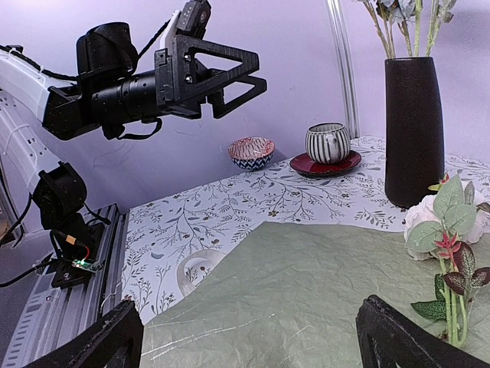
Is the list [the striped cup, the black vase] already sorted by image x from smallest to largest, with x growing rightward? yes
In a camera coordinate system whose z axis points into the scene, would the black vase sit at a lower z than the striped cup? yes
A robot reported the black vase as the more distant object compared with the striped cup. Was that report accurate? no
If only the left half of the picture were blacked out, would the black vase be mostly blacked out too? no
